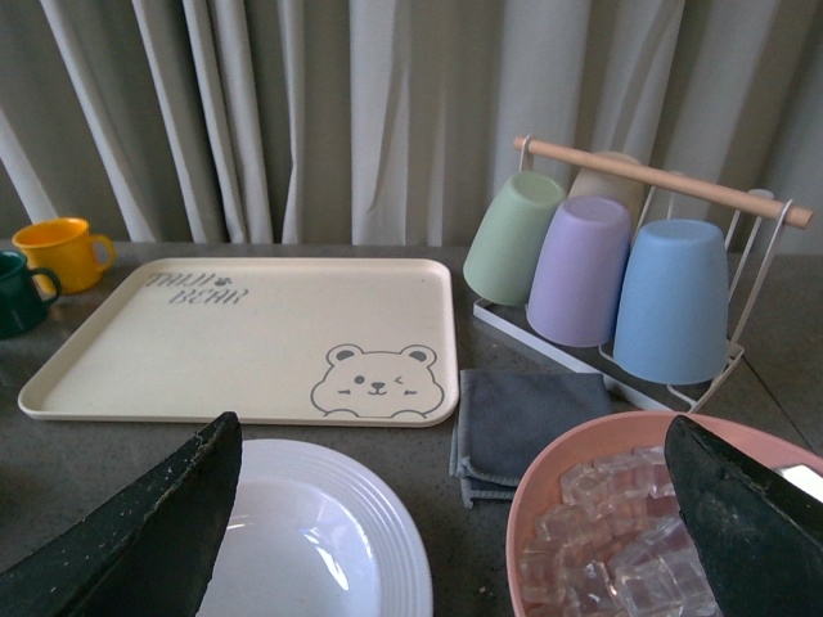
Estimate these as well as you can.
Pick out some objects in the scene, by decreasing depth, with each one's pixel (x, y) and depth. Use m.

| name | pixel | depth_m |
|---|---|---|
| yellow mug | [64, 246] | 0.565 |
| dark green mug | [22, 307] | 0.524 |
| cream bear tray | [305, 341] | 0.510 |
| beige cup | [629, 193] | 0.453 |
| green cup | [502, 259] | 0.445 |
| dark gray cloth | [504, 420] | 0.397 |
| purple cup | [575, 293] | 0.390 |
| white cup rack | [720, 198] | 0.376 |
| blue cup | [671, 324] | 0.351 |
| white plate | [311, 530] | 0.323 |
| pink bowl | [539, 490] | 0.269 |

